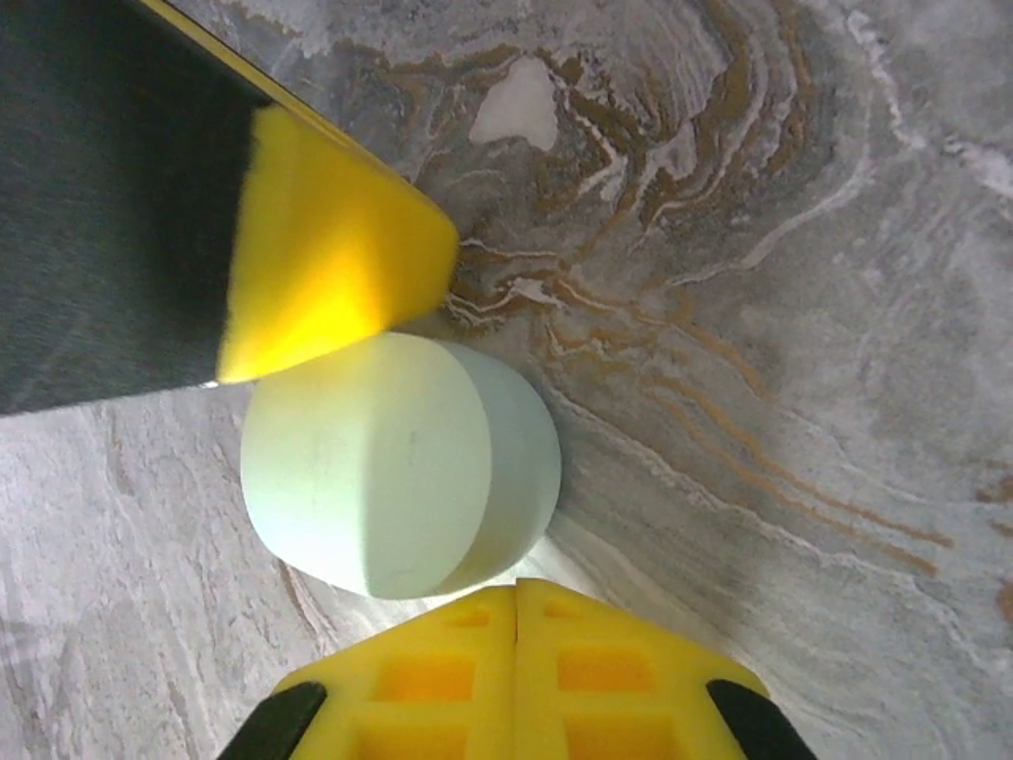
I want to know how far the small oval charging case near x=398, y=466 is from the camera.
8.8 cm

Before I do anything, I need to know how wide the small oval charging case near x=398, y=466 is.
5.5 cm

